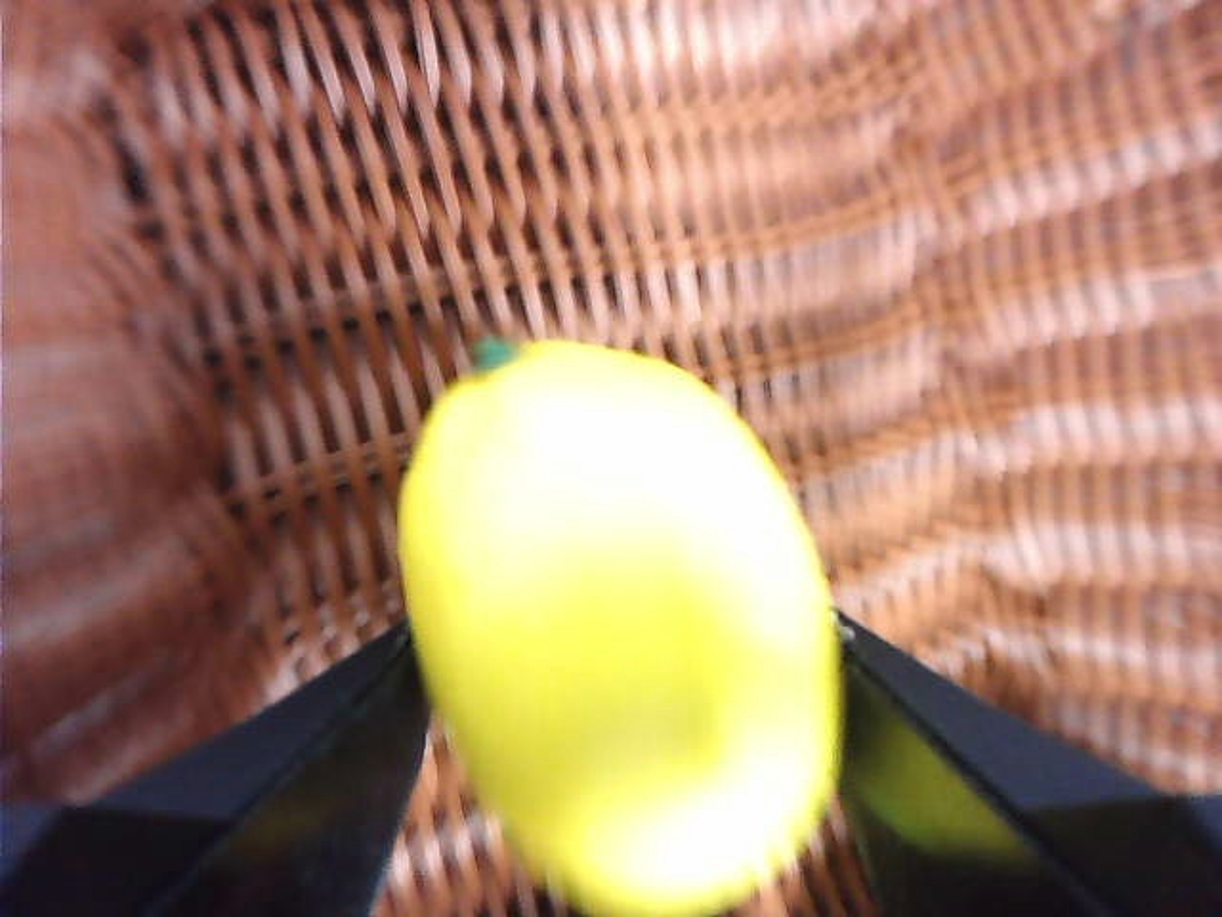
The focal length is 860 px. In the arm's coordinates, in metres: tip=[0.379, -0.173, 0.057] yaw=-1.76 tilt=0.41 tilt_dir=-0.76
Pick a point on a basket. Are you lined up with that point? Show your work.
Basket: pixel (957, 287)
Where the gripper would land: (632, 668)
Gap right in the picture ≈ 0.069 m
Gap up in the picture ≈ 0.061 m
Picture right, in the arm's axes = (cos(yaw), sin(yaw)) = (cos(-1.76), sin(-1.76)) = (-0.188, -0.982)
Picture up, in the arm's axes = (-sin(yaw), cos(yaw)) = (0.982, -0.188)
Move = gap right × picture right + gap up × picture up = 0.069 × (-0.188, -0.982) + 0.061 × (0.982, -0.188) = (0.047, -0.079) m
Target = tip + move = (0.379, -0.173) + (0.047, -0.079) = (0.426, -0.252) m
Distance to move = √(0.047² + (-0.079)²) = 0.092 m
Lined up (within 0.02 m)? 0.092 ≥ 0.02, so no
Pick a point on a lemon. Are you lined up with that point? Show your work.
Lemon: pixel (621, 614)
Where the gripper would land: (632, 668)
Gap right in the picture ≈ -0.008 m
Gap up in the picture ≈ 0.014 m
Picture right, in the arm's axes = (cos(yaw), sin(yaw)) = (cos(-1.76), sin(-1.76)) = (-0.188, -0.982)
Picture up, in the arm's axes = (-sin(yaw), cos(yaw)) = (0.982, -0.188)
Move = gap right × picture right + gap up × picture up = -0.008 × (-0.188, -0.982) + 0.014 × (0.982, -0.188) = (0.015, 0.005) m
Target = tip + move = (0.379, -0.173) + (0.015, 0.005) = (0.394, -0.168) m
Distance to move = √(0.015² + 0.005²) = 0.016 m
Lined up (within 0.02 m)? 0.016 < 0.02, so yes
